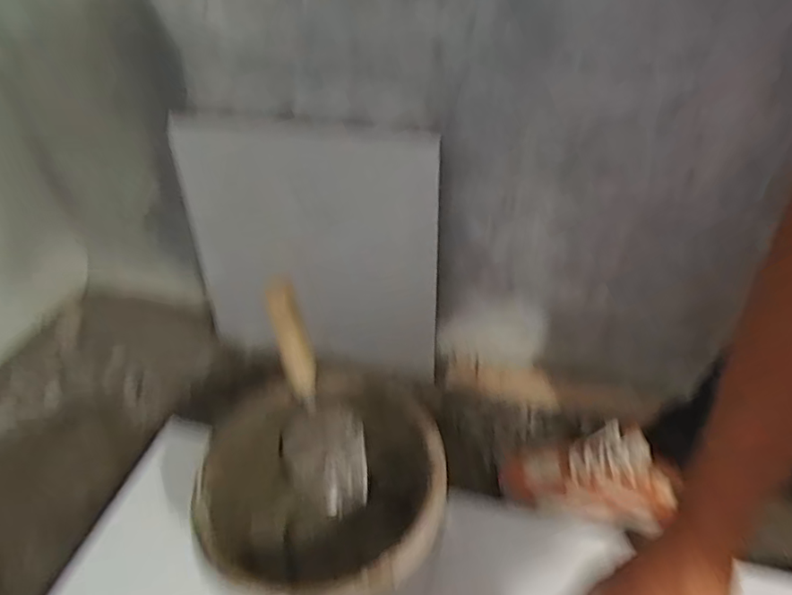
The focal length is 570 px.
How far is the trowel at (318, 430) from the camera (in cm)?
62.5
